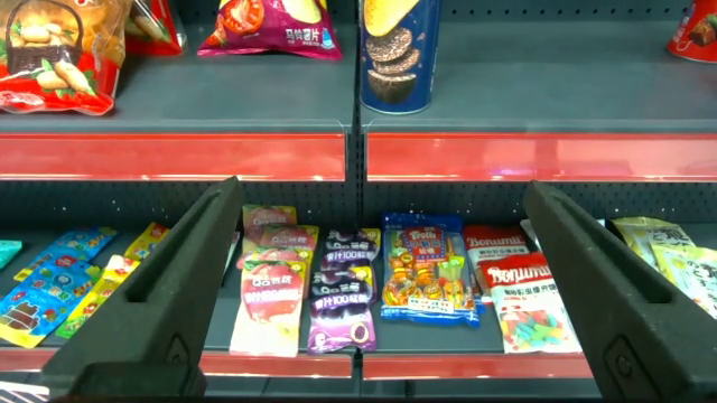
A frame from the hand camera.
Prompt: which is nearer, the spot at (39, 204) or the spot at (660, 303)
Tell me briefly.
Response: The spot at (660, 303), I think.

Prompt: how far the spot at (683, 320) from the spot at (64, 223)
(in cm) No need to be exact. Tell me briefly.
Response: 99 cm

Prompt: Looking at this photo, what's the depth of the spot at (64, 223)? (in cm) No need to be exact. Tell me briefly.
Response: The depth is 78 cm.

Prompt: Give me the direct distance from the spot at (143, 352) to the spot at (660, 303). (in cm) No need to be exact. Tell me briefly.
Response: roughly 10 cm

